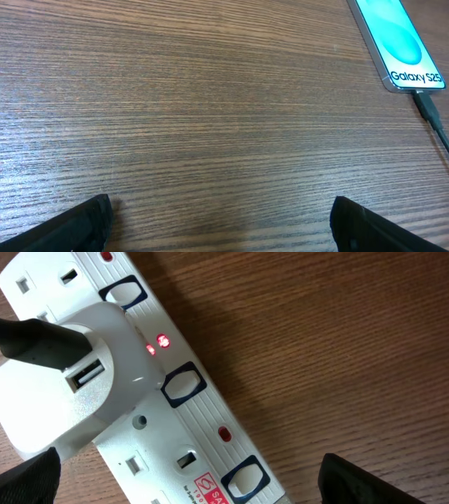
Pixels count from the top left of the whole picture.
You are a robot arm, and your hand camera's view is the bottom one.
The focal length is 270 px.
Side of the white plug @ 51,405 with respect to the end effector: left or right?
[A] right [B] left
B
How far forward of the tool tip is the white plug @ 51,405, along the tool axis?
1.5 centimetres
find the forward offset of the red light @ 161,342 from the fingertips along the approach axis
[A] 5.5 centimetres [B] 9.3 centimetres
A
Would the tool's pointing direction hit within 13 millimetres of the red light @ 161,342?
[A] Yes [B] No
B
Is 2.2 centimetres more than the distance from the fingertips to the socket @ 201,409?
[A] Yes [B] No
B
